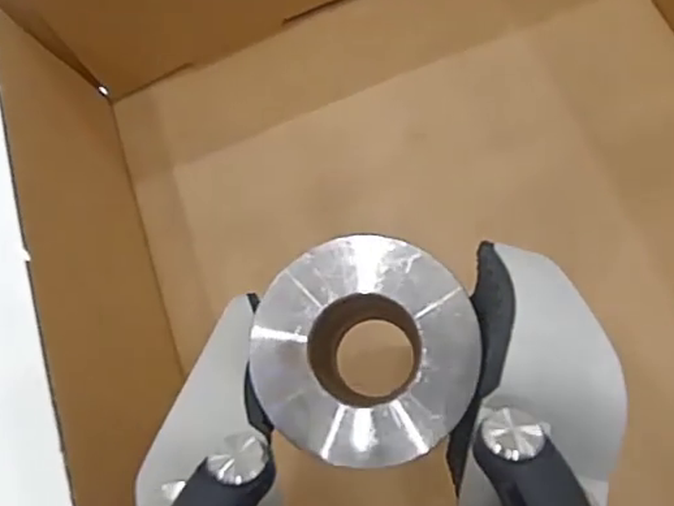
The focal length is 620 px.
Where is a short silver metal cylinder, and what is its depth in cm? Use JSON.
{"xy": [355, 280], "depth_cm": 10.7}
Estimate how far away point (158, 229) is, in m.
0.221
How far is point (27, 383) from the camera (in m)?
0.216
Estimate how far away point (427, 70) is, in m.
0.226
